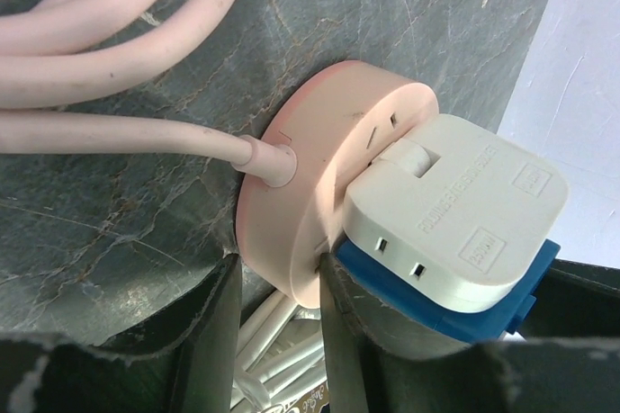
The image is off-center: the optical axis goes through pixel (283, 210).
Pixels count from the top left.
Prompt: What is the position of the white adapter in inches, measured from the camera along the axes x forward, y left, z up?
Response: (4.9, -2.2, 0.1)

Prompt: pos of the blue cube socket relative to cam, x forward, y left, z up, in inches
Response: (4.8, -2.4, -1.5)

